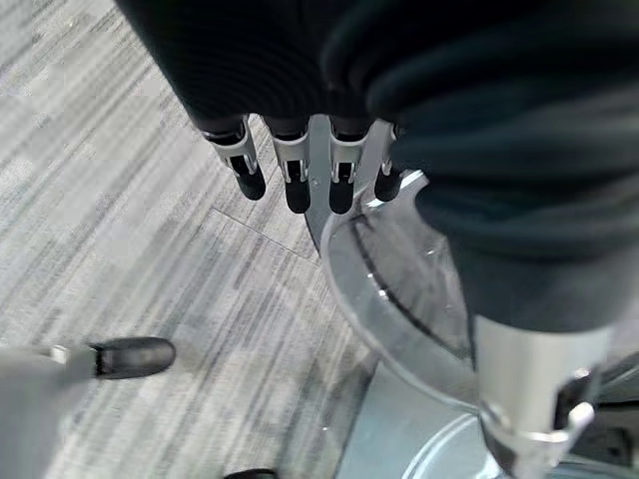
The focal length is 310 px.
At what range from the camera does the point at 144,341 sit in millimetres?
488

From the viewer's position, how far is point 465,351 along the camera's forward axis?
304 mm

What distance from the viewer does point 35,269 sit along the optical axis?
18.40 inches

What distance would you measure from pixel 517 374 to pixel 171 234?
578 millimetres

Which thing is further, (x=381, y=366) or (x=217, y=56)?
(x=381, y=366)

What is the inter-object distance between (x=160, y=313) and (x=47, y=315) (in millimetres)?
150

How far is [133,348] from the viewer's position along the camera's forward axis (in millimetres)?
475

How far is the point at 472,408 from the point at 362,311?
0.131 m

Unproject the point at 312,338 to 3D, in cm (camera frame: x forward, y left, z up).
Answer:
(61.1, 2.9, -16.3)

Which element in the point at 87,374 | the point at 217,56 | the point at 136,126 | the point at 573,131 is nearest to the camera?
the point at 573,131

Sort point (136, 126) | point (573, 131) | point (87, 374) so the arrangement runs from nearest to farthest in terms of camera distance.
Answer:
point (573, 131) < point (87, 374) < point (136, 126)

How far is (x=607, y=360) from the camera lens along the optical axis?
20.9cm

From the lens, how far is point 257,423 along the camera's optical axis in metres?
0.546

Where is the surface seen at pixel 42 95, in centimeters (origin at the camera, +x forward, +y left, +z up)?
(51.5, 47.3, 26.7)

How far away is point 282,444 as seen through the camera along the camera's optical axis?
0.556 m

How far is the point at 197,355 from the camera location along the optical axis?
1.732 ft

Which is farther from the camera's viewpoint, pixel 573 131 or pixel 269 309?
pixel 269 309

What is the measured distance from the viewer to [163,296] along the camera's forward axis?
52.4 centimetres

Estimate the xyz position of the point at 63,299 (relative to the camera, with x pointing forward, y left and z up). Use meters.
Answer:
(0.474, 0.400, -0.067)

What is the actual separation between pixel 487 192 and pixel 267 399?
0.590 metres

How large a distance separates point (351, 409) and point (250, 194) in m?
0.560

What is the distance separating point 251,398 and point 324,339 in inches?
6.71
